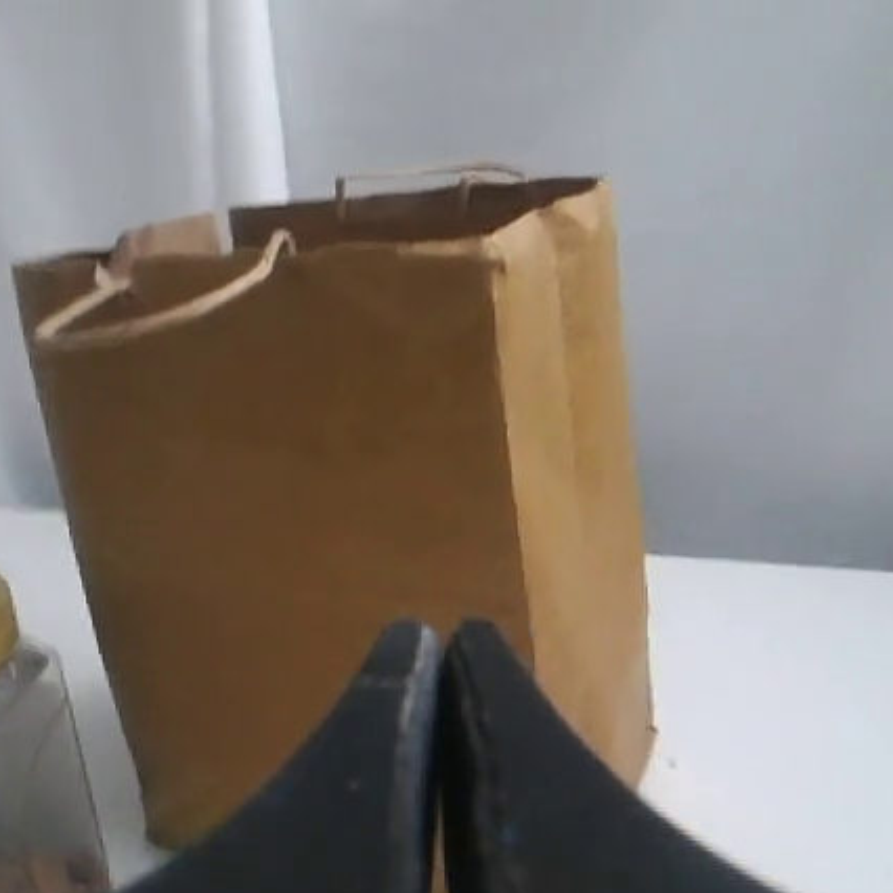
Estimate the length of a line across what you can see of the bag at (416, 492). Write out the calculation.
Physical size ≈ 24.1 cm
Opposite edges: (74, 540), (635, 463)
Size in pixels = √((635 − 74)² + (540 − 463)²) = 566 px
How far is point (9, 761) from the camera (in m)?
0.372
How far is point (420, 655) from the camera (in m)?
0.106
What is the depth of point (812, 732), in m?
0.517
